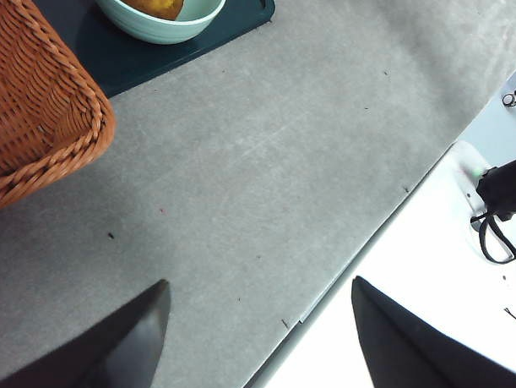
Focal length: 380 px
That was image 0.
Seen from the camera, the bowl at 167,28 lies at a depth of 318 mm.
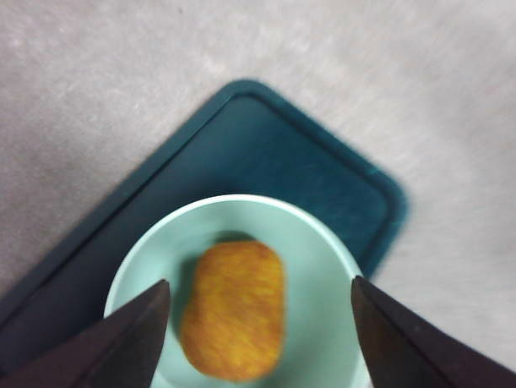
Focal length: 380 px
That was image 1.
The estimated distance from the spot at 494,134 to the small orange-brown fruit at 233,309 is 265 mm.
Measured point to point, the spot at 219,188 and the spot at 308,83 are 119 mm apart.
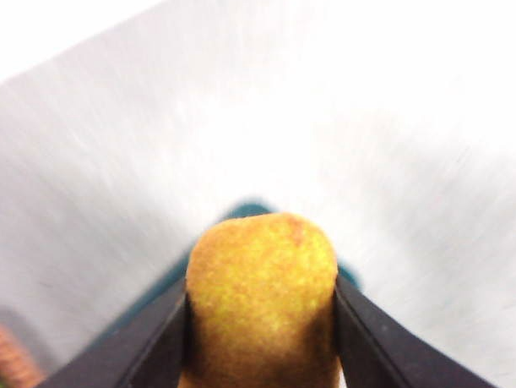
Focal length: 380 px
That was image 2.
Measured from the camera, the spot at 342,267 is 405 mm away.
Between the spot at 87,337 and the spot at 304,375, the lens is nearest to the spot at 304,375.
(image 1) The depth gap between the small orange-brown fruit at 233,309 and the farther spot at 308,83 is 119 mm.
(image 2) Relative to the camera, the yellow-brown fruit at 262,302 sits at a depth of 100 mm.
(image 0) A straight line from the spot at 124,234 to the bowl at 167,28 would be 171 mm long.
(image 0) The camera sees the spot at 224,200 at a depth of 342 mm.
